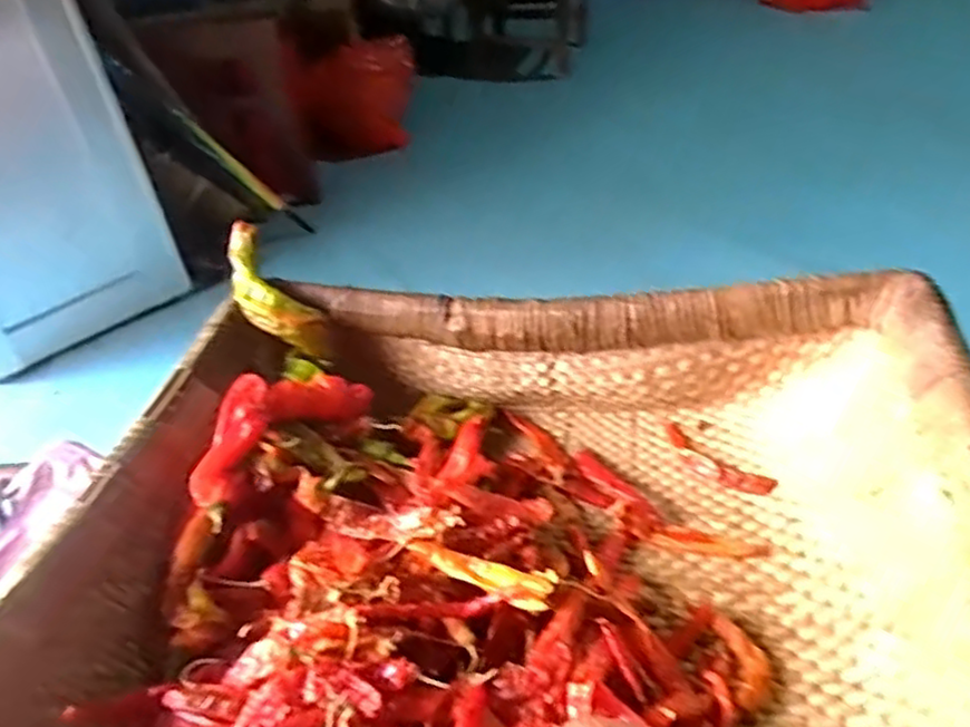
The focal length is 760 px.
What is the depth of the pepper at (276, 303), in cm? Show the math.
Edge pixels: (230, 232), (331, 360)
Physical size ≈ 13.9 cm
Size in pixels = √((331 − 230)² + (360 − 232)²) = 163 px
Depth = focal length × physical size / size in pixels = 760 × 13.9 / 163 = 64.8 cm
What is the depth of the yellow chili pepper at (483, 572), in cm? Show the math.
Edge pixels: (406, 546), (560, 582)
Physical size ≈ 9.7 cm
Size in pixels = √((560 − 406)² + (582 − 546)²) = 158 px
Depth = focal length × physical size / size in pixels = 760 × 9.7 / 158 = 46.7 cm
